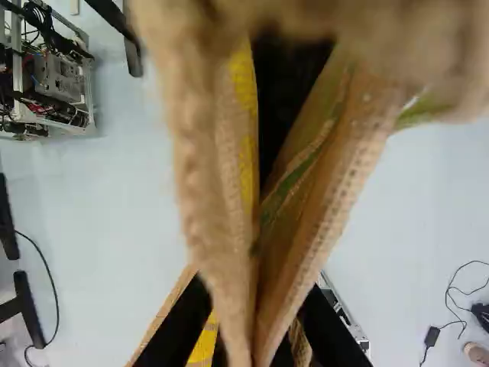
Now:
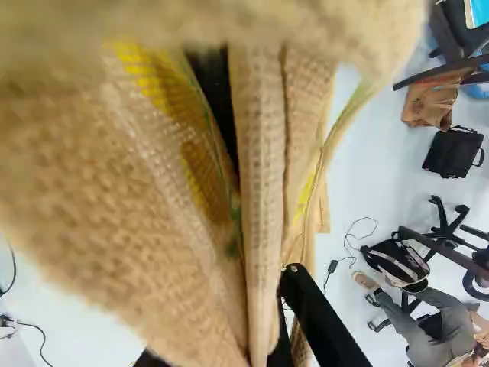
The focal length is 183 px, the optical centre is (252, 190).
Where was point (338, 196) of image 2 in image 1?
[428, 232]
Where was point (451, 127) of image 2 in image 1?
out of view
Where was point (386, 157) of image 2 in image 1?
[488, 173]
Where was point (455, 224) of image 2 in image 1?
out of view
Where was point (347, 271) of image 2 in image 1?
[454, 343]
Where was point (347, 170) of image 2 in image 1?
[434, 195]
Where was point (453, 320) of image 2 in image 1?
out of view
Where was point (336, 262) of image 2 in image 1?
[437, 330]
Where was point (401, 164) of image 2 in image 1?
out of view
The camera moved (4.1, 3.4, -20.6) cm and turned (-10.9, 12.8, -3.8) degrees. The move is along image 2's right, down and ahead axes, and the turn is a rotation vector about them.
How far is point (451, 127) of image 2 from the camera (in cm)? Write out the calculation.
Same point in image 1: out of view, so can't triangulate
Depth ≈ 133.5 cm
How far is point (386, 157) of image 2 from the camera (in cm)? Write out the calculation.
Same point in image 1: (488, 173)
Lens distortion: too large to triangulate
Depth ≈ 138.1 cm
